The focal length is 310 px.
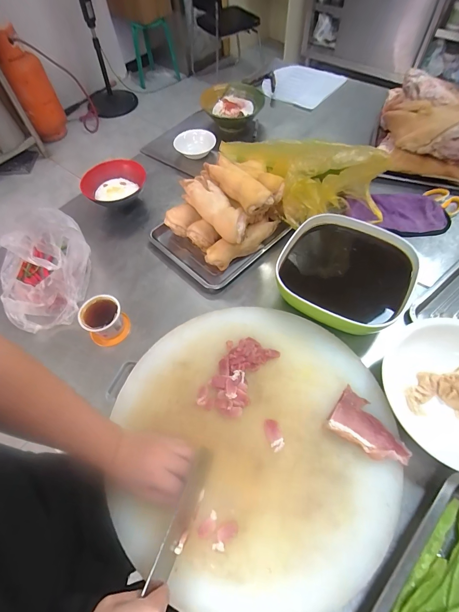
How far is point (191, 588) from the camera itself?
405 mm

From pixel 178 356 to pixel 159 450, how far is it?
17.7cm

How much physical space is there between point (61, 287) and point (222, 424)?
417 mm

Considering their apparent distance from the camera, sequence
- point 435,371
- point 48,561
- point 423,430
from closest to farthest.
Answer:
point 48,561 < point 423,430 < point 435,371

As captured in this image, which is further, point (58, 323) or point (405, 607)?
point (58, 323)

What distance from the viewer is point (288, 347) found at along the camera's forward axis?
1.906 feet

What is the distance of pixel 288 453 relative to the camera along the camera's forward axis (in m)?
0.488

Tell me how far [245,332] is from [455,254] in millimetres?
536

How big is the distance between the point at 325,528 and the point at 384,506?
0.092 m

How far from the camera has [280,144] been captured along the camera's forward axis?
782mm

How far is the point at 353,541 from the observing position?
1.395ft

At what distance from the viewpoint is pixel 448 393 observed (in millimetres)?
530

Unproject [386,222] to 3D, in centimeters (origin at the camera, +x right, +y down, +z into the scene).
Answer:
(38.5, -20.6, 76.5)

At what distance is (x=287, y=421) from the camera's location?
516 mm

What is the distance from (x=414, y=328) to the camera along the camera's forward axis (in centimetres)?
55.6

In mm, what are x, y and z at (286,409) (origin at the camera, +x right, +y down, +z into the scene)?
(96, 175, 525)

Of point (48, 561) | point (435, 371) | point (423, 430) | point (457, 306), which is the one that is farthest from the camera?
point (457, 306)

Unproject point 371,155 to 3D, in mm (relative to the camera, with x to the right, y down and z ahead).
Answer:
(254, -269, 557)

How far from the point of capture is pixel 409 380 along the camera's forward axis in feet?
1.805

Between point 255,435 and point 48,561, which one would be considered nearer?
point 48,561

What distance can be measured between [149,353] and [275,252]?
1.288 ft

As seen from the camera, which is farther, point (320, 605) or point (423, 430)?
point (423, 430)

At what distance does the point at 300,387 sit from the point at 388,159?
17.35 inches
